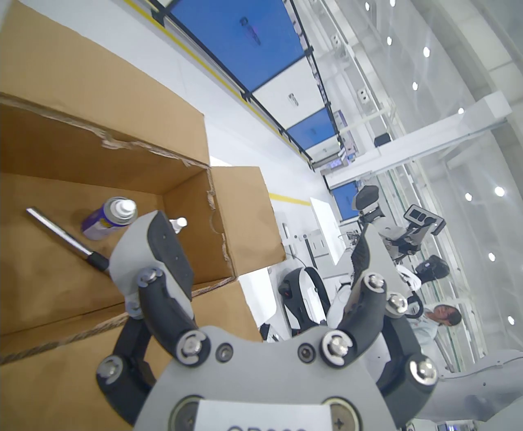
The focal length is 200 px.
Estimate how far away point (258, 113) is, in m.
3.37
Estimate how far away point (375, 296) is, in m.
0.07
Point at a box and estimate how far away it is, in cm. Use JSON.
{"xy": [90, 129], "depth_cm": 22.4}
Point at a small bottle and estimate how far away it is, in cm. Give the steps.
Location: (119, 211)
Endpoints: (102, 205), (115, 230)
Apparent size = √((115 - 102)² + (230 - 205)²) = 28 px
Real size ≈ 4.0 cm
Depth = focal length · real size / apparent size = 200 · 4.0 / 28 = 28.6 cm
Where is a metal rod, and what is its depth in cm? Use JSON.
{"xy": [73, 243], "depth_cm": 28.1}
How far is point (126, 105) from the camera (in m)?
0.26
